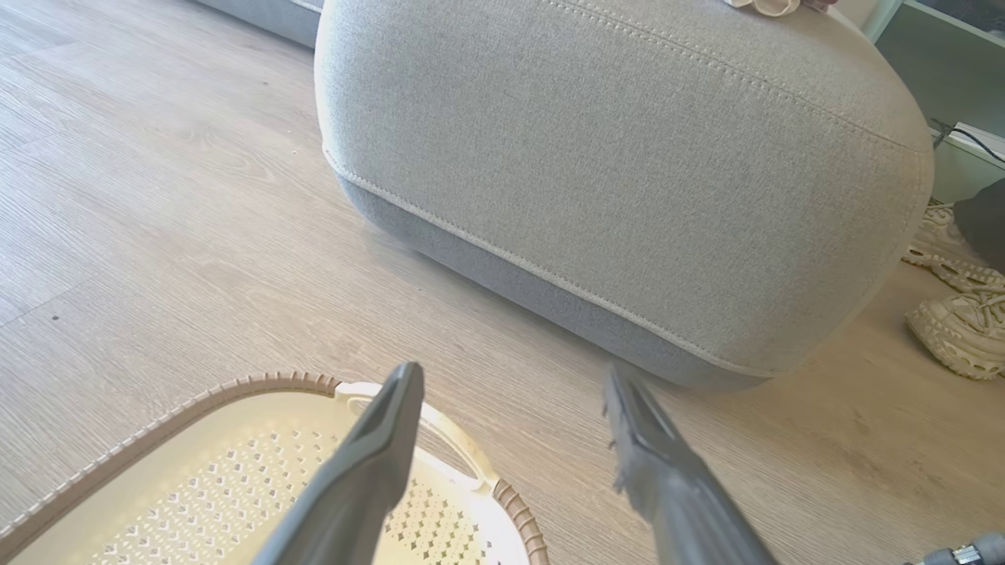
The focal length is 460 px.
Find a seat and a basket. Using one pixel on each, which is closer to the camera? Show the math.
Seat: pixel (624, 158), depth: about 36.8 cm
Basket: pixel (531, 558), depth: about 24.0 cm
Compare the depths: 24.0 < 36.8
Closer: basket
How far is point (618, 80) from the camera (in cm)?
34.4
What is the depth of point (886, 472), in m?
0.558
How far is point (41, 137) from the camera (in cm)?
60.5
